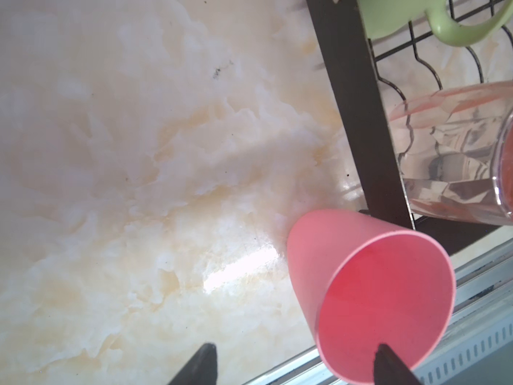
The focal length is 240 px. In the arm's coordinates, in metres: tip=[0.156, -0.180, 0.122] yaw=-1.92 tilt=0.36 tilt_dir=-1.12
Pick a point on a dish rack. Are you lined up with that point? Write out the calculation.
Dish rack: at (354, 94)
Where the gripper would land: (255, 253)
Offset right in the picture ~ 0.055 m
Offset up in the picture ~ 0.106 m
Picture right, in the arm's axes = (cos(yaw), sin(yaw)) = (cos(-1.92), sin(-1.92)) = (-0.342, -0.940)
Picture up, in the arm's axes = (-sin(yaw), cos(yaw)) = (0.940, -0.342)
Move = offset right * picture right + offset up * picture up = 0.055 * (-0.342, -0.940) + 0.106 * (0.940, -0.342) = (0.081, -0.088) m
New position = tip + move = (0.156, -0.180) + (0.081, -0.088) = (0.237, -0.268) m
Distance to move = sqrt(0.081**2 + (-0.088)**2) = 0.120 m
Lined up (within 0.02 m)? 0.120 >= 0.02, so no
